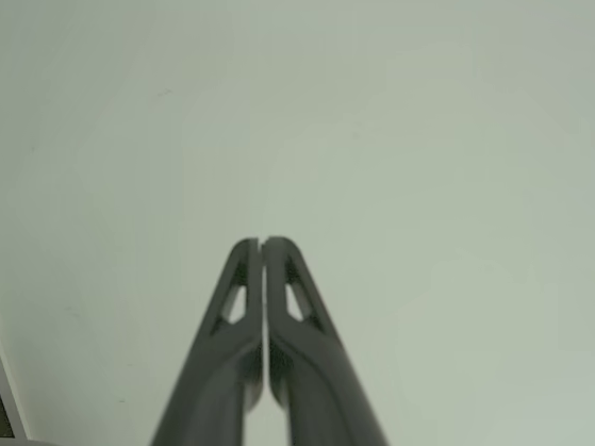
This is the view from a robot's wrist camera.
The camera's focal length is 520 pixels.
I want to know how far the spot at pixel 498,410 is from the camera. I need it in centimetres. 90.0
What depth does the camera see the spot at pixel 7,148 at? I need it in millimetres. 630
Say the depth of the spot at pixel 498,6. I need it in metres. 0.583
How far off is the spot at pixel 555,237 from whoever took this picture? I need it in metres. 0.732
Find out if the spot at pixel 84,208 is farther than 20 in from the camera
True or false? True
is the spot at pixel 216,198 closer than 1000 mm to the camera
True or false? True
